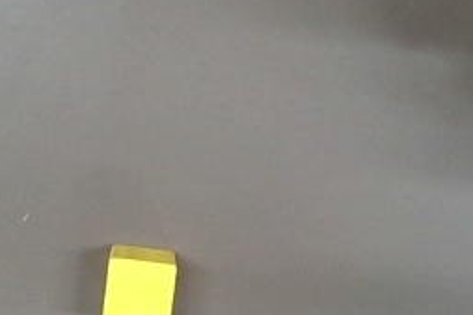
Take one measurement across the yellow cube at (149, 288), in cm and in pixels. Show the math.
True size ~ 5.0 cm
Opposite edges: (106, 283), (174, 291)
Size in the image = sqrt((174 - 106)**2 + (291 - 283)**2) = 68 px
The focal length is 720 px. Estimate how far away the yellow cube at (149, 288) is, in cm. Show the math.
Distance from the camera = focal length * true size / size in the image = 720 * 5.0 / 68 = 52.9 cm
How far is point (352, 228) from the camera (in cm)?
57.9
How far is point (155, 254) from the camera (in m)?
0.558
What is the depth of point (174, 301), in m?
0.580
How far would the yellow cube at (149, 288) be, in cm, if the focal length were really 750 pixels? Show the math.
Distance from the camera = focal length * true size / size in the image = 750 * 5.0 / 68 = 55.1 cm
